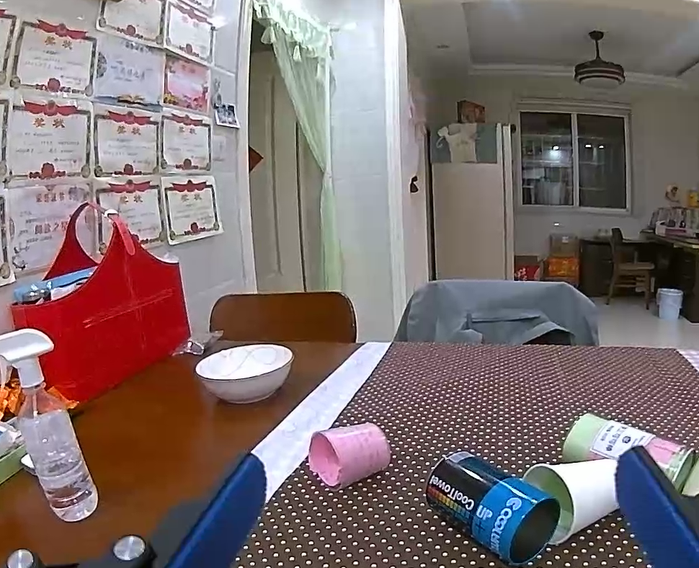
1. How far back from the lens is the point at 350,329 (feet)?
3.6 ft
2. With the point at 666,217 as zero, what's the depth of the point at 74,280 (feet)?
-10.5 ft
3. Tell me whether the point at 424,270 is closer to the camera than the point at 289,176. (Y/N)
N
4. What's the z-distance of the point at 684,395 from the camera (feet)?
1.7 ft
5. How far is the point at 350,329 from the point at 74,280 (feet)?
2.3 ft
